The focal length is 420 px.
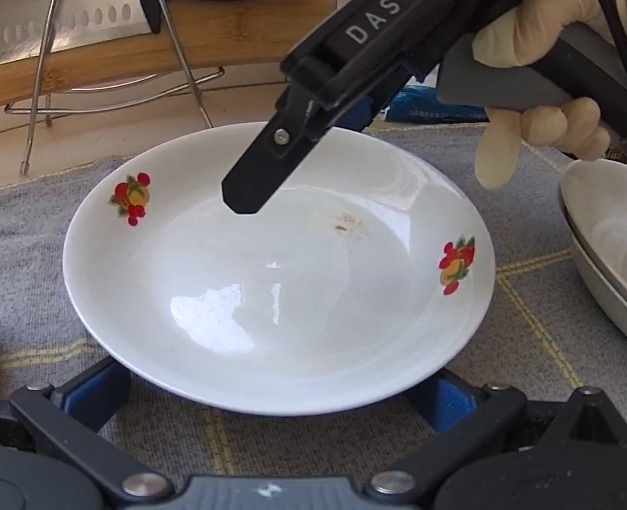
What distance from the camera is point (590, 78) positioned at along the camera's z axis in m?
0.145

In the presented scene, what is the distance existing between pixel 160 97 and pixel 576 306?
1.175ft

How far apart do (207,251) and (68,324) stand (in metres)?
0.071

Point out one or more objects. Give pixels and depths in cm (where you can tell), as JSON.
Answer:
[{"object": "knife", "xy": [104, 20], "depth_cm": 23.3}, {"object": "wire stand", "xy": [161, 48]}]

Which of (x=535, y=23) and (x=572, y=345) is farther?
(x=572, y=345)

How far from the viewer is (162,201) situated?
199 millimetres

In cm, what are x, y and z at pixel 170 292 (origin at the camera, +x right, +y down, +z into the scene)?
(-5.9, 1.6, 16.7)

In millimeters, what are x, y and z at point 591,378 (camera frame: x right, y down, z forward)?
(130, 55, 158)

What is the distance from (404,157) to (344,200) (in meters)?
0.039

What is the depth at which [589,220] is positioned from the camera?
0.239 m

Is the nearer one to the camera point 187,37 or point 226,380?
point 226,380

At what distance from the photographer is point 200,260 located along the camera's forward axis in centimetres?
18.2

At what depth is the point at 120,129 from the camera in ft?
0.995

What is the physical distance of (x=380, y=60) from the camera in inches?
4.64

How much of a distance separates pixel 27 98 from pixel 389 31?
260mm

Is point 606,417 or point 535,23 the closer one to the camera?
point 606,417

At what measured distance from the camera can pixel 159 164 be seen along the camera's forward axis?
0.202m

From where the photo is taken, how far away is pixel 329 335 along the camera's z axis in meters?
0.160
